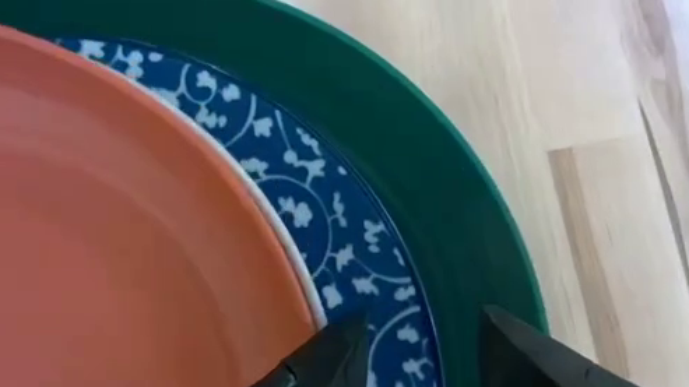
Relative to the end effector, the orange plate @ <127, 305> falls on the left.
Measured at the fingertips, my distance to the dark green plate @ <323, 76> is 8.4 centimetres.
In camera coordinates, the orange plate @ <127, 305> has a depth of 12.1 centimetres.
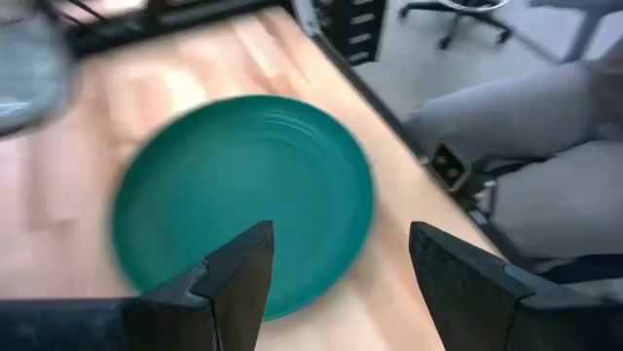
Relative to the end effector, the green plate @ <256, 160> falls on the left.
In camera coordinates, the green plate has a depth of 34.5 centimetres.
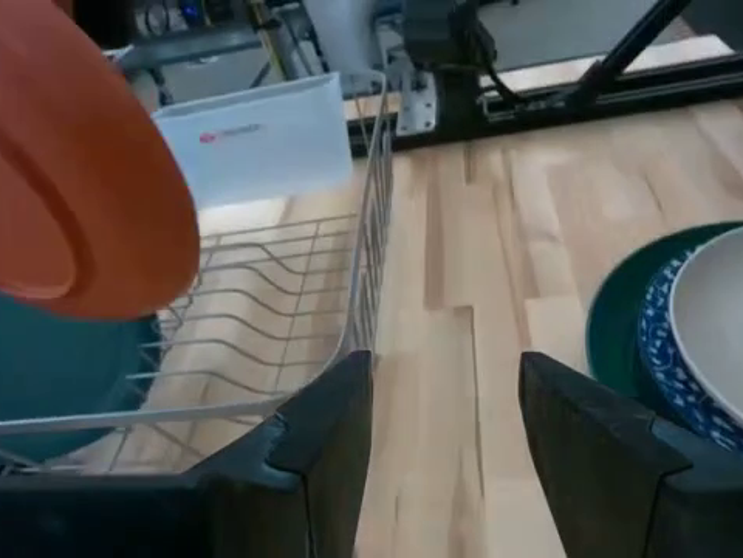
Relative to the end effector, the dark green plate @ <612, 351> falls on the right.
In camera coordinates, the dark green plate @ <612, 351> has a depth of 33.4 centimetres.
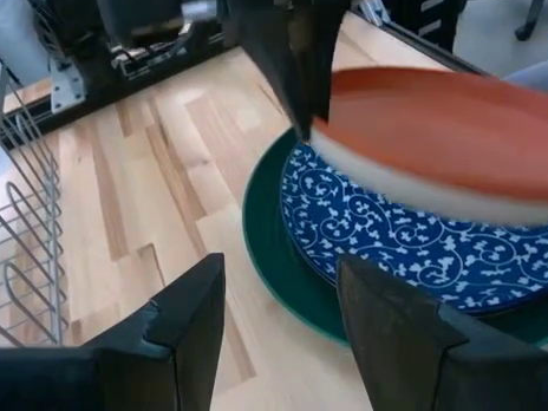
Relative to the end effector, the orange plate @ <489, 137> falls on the right.
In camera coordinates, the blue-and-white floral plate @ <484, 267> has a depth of 23.1 centimetres.
